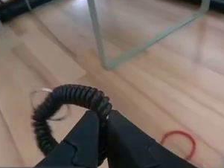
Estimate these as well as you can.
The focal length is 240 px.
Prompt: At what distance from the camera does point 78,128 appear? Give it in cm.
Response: 8.3 cm

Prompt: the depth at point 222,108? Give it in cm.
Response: 28.4 cm

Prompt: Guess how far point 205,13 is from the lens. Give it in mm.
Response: 441 mm

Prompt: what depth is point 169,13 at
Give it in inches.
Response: 18.1 in

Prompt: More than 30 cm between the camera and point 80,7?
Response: yes

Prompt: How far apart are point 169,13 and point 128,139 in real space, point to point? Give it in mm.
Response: 422 mm

